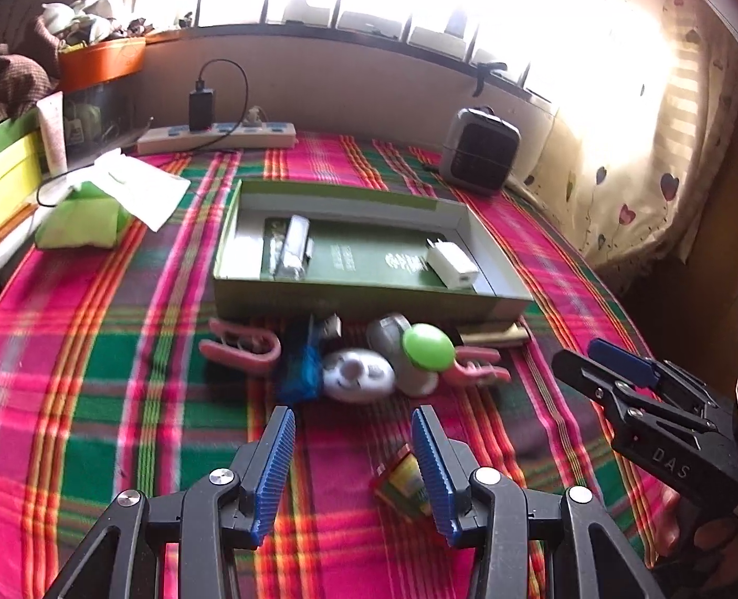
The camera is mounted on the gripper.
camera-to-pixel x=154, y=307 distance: 7.6 inches
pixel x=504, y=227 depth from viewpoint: 17.0 inches
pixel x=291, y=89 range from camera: 21.0 inches
